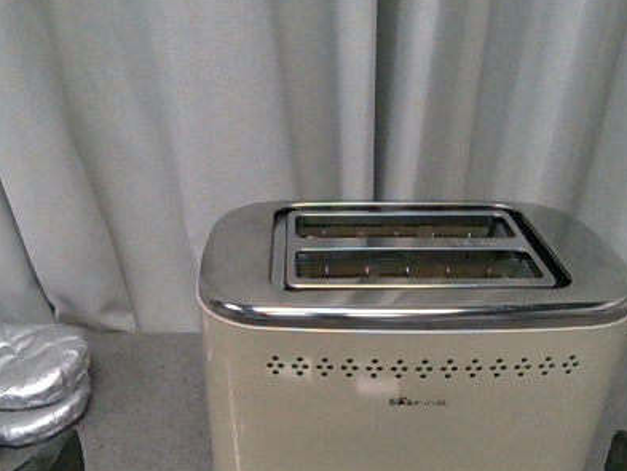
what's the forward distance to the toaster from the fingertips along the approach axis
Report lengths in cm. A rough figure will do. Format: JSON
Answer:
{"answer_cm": 20}
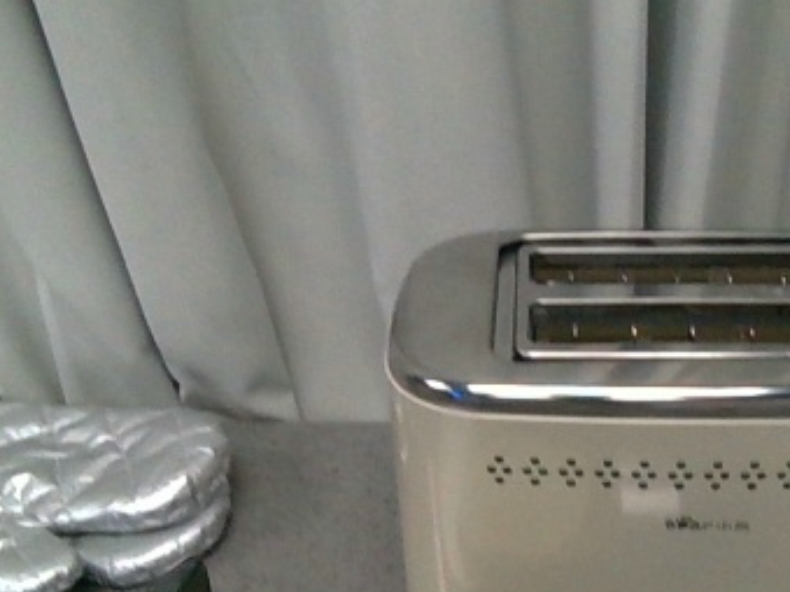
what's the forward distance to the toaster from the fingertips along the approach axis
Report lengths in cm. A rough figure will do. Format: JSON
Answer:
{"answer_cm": 20}
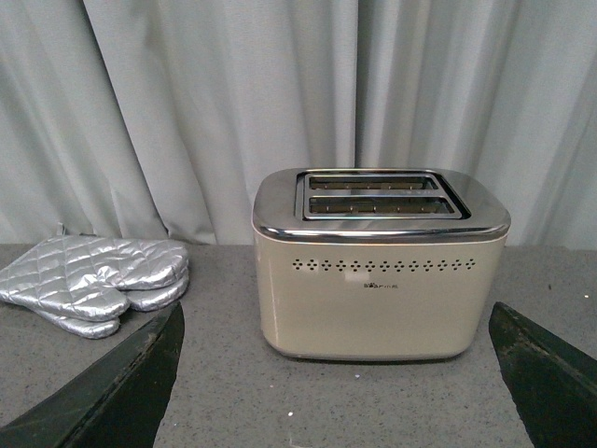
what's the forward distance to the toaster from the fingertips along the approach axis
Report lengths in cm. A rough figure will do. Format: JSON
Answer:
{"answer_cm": 20}
